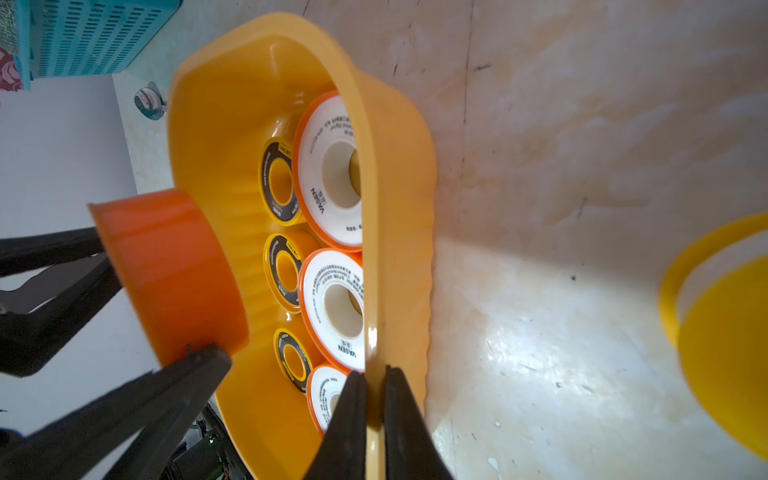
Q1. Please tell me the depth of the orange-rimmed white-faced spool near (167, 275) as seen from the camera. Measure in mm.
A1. Looking through the camera, the orange-rimmed white-faced spool near (167, 275) is about 89 millimeters away.

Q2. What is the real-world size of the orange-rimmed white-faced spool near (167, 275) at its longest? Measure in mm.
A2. The physical length of the orange-rimmed white-faced spool near (167, 275) comes to roughly 55 millimeters.

